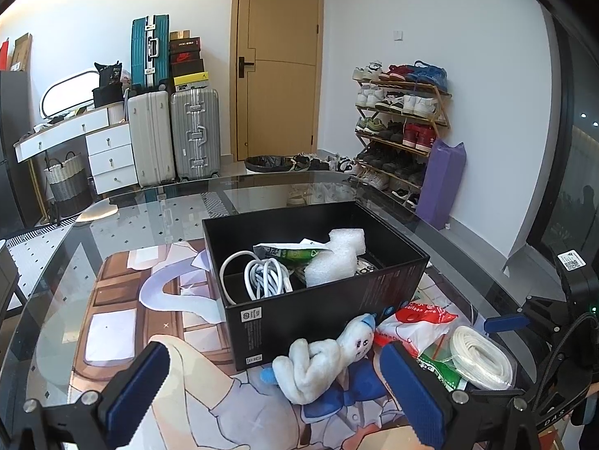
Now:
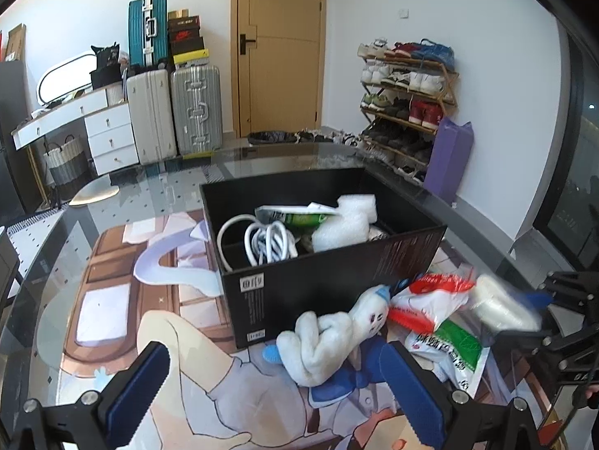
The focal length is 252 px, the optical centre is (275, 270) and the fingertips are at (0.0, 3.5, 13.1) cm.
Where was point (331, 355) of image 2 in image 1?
[320, 377]
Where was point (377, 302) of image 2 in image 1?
[362, 329]
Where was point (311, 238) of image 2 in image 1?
[304, 272]
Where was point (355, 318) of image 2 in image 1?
[342, 344]
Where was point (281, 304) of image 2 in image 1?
[276, 332]
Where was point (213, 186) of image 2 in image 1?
[215, 222]
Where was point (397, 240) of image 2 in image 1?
[381, 274]
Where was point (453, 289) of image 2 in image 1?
[436, 320]
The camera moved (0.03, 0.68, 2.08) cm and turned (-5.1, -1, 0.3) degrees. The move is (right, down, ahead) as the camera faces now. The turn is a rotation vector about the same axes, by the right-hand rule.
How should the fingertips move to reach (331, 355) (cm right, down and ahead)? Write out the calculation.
Match in image 1: (320, 377)
Lens distortion: small
Corrected for the turn = (320, 377) rotated by (5.1, 1, -0.3) degrees = (323, 351)
Shift in x = 323 − 331 = -8 px, too small to triangulate
Depth ≈ 13.8 cm
Right of the camera ≈ 3.2 cm
Down from the camera ≈ 5.0 cm
From the fingertips = (right, down, depth) − fingertips = (3.2, 5.0, 13.8) − (0.0, 3.5, 13.1) = (3.2, 1.5, 0.7) cm
Is that point where the fingertips would close? maybe
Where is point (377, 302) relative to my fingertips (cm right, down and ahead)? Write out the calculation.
Match in image 1: (362, 329)
Lens distortion: small
Corrected for the turn = (362, 329) rotated by (5.1, 1, -0.3) degrees = (366, 306)
Shift in x = 366 − 377 = -11 px
Pixels from centre = 366 − 275 = 91 px
Depth = (focal length × move right − pixels from centre × move ahead) / shift = (252 × 0.03 − 91 × 2.08) / (-11) = (7.56 − 189.28) / (-11) = -181.72 / (-11) = 16.5 cm
Right of the camera ≈ 7.1 cm
Down from the camera ≈ 2.2 cm
From the fingertips = (right, down, depth) − fingertips = (7.1, 2.2, 16.5) − (0.0, 3.5, 13.1) = (7.1, -1.3, 3.4) cm
Is that point where the fingertips would close? no
